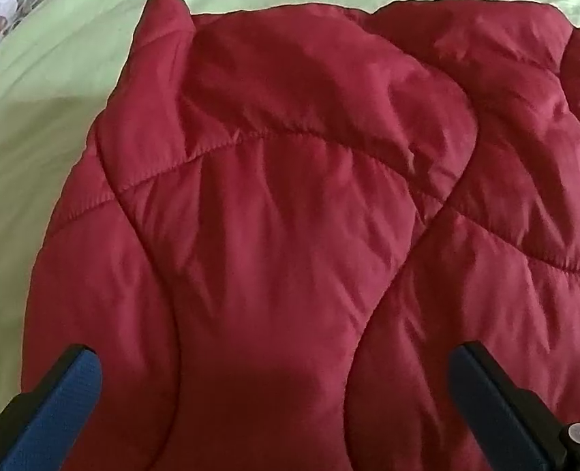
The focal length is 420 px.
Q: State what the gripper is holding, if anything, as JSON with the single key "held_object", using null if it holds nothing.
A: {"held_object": null}
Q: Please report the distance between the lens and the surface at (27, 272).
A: 27.3 cm
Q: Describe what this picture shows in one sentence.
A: A red quilted piece of fabric lies spread over a pale green cloth, with the dark tips of a gripper visible at the lower left and right.
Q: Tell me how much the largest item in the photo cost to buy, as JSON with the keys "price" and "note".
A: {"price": null, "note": "The photo doesn't show what it cost, so I can't tell."}
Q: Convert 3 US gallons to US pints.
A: 3 US gallons is 24 US pints.
